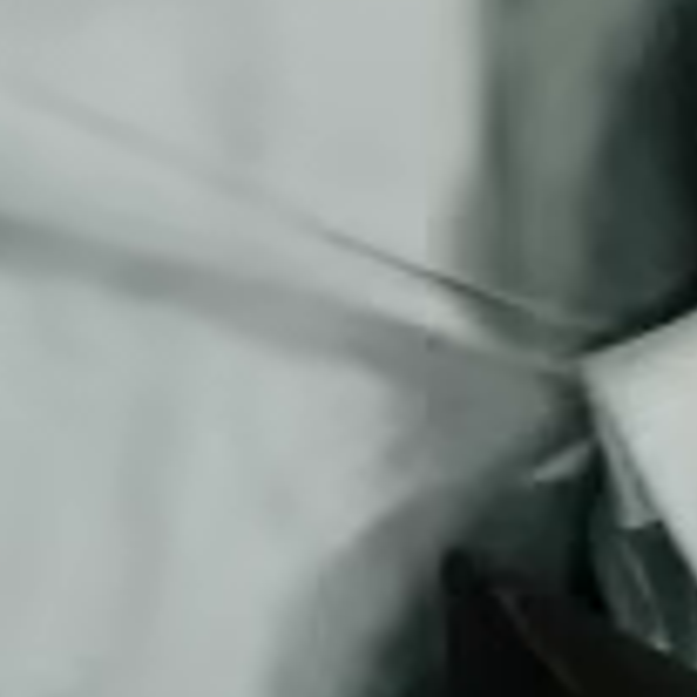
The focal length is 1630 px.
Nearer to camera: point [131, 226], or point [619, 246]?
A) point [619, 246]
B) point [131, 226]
B) point [131, 226]
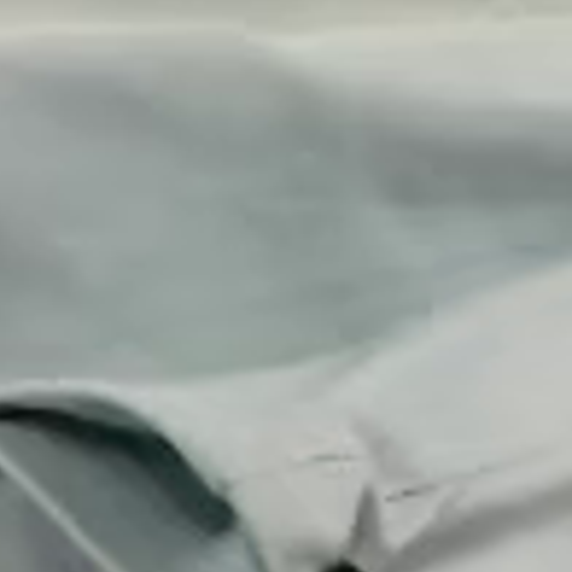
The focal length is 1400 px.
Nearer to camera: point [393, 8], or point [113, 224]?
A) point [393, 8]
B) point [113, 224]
B) point [113, 224]
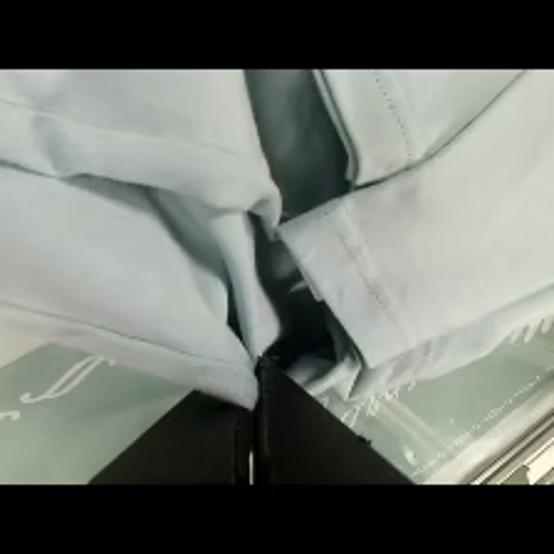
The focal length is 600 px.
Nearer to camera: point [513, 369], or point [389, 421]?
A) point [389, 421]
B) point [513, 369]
A) point [389, 421]
